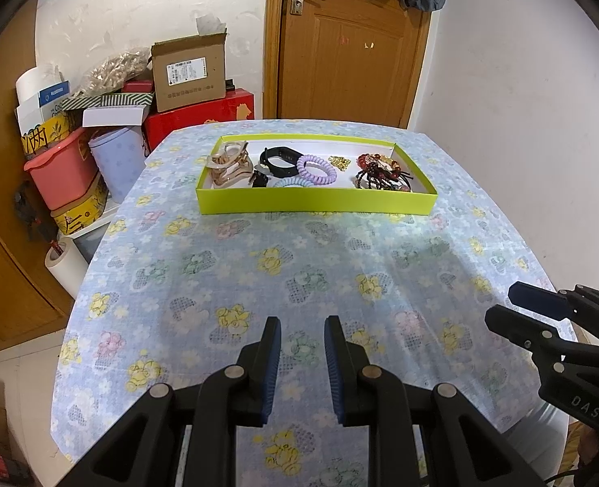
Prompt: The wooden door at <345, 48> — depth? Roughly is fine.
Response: 34 inches.

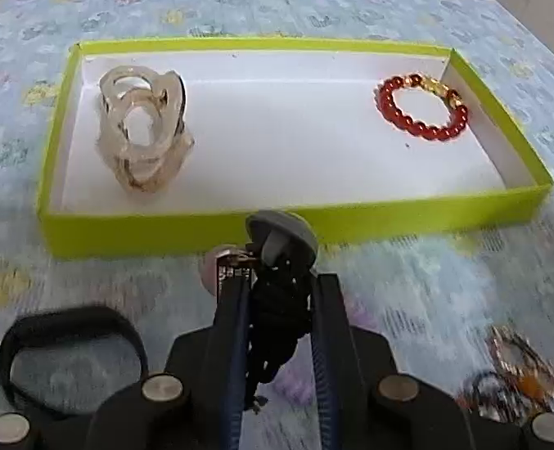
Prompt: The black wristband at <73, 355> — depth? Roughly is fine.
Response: 8 inches.

